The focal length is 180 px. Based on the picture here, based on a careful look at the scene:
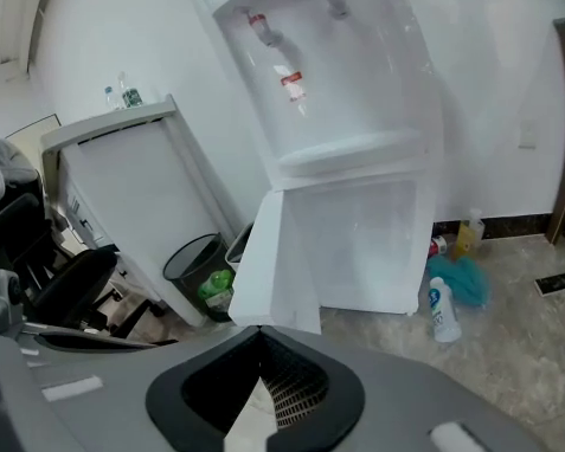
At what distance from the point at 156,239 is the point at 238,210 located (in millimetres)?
359

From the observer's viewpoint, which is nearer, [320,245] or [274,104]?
[274,104]

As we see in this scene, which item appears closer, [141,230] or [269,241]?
[269,241]

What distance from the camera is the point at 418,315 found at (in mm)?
385

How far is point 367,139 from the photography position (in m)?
0.238

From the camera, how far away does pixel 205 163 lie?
662 mm

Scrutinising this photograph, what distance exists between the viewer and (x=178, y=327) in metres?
0.608

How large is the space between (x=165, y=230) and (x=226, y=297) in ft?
1.078

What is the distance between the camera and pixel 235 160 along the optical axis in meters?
0.625

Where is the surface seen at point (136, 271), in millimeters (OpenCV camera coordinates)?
(-464, 145, 454)

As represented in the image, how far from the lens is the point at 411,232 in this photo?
312mm

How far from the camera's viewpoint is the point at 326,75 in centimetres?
22.2

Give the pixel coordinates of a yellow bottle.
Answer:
[469, 234]

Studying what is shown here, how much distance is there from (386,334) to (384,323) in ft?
0.098

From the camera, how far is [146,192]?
1.607 feet

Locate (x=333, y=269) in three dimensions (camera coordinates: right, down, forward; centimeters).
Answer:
(12.1, 10.1, 41.3)

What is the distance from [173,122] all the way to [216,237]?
0.515 m

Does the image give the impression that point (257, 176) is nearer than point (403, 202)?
No
